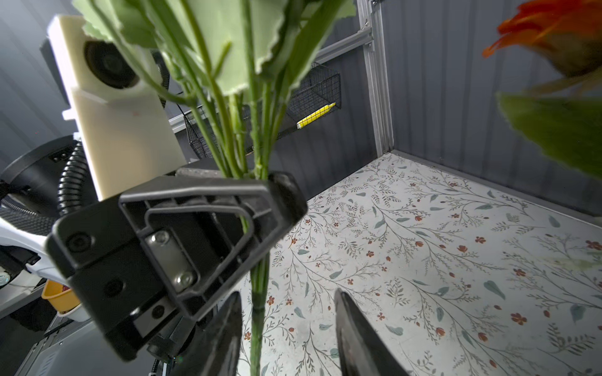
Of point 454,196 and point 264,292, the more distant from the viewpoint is point 454,196.
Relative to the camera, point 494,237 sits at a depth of 41.9 centimetres.
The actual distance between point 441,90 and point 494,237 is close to 35.6 centimetres.
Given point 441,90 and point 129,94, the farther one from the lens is point 441,90.
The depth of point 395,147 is 80.7 centimetres.
